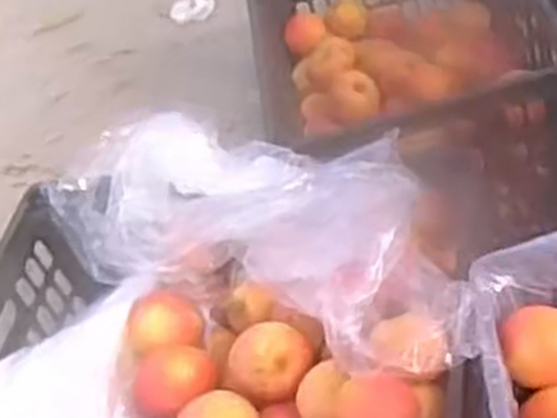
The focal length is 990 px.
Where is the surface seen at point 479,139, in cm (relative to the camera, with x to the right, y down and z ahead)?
(21.3, -7.4, 102.7)

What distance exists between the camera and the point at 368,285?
754 mm

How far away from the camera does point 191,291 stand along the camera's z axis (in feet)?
3.19

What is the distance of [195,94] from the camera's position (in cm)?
156.2

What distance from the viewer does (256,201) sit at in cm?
91.9

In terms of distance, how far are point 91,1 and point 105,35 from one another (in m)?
0.12

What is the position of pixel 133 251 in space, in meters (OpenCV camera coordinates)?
(-0.134, 0.039, 0.965)

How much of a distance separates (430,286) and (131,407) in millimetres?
264

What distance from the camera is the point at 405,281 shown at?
2.577 ft

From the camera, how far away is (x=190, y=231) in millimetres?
953

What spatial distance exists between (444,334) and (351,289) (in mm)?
80

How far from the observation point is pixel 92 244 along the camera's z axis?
991 mm

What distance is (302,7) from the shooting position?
1357mm

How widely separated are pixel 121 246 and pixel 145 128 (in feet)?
0.38

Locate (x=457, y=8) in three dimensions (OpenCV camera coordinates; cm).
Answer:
(25.6, -28.8, 138.3)

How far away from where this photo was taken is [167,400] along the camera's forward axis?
0.83 m
